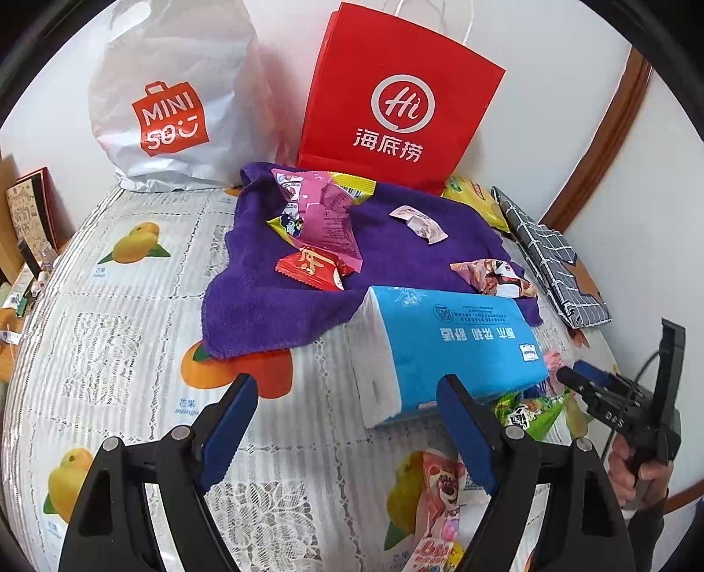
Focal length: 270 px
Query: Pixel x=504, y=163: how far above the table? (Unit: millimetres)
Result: 110 millimetres
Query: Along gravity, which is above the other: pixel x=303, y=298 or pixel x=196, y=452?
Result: pixel x=196, y=452
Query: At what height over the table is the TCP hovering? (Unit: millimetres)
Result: 59 millimetres
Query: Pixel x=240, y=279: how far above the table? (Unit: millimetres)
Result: 35 millimetres
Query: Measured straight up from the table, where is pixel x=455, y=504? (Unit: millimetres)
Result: 23 millimetres
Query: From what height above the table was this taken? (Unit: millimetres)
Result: 178 millimetres
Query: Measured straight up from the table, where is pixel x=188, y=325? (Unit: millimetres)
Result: 0 millimetres
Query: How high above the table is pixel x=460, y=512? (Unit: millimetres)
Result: 20 millimetres
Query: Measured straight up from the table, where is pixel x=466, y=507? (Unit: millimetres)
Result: 20 millimetres
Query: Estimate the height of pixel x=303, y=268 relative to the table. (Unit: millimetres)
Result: 31 millimetres
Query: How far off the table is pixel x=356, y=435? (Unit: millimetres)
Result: 0 millimetres
